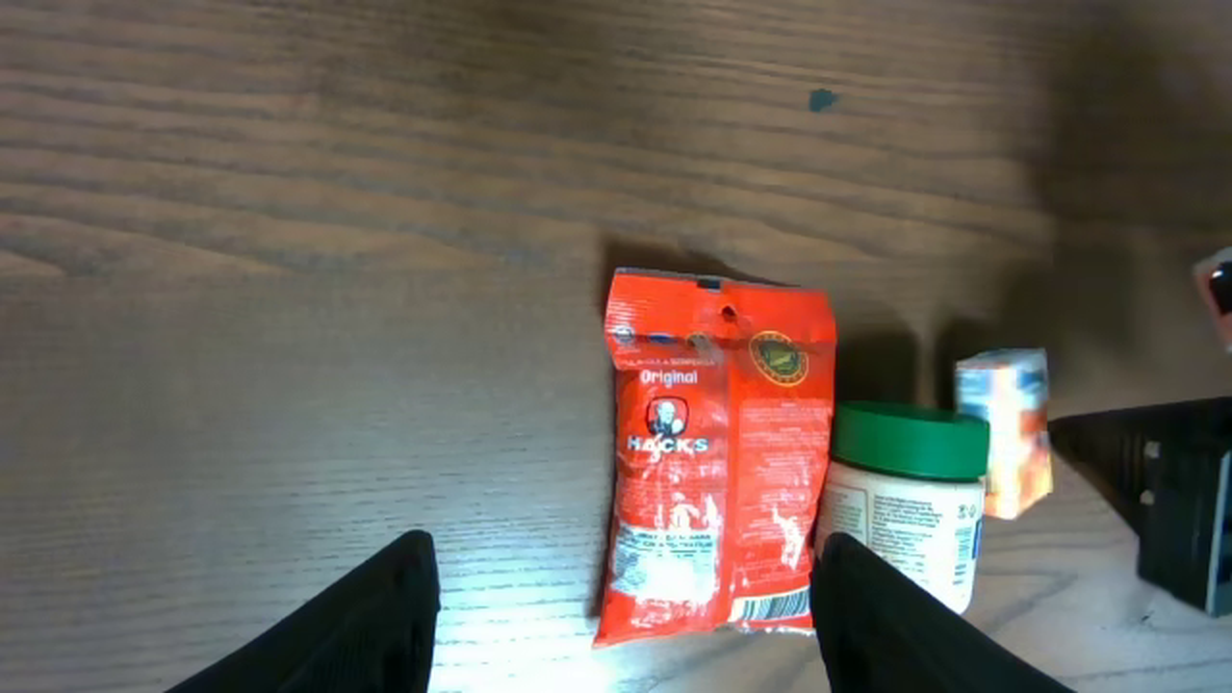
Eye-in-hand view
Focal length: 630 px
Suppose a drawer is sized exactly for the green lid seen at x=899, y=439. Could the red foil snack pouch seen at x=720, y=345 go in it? no
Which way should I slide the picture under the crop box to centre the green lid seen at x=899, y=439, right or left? left
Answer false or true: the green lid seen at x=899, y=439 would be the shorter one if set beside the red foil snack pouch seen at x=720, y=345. true
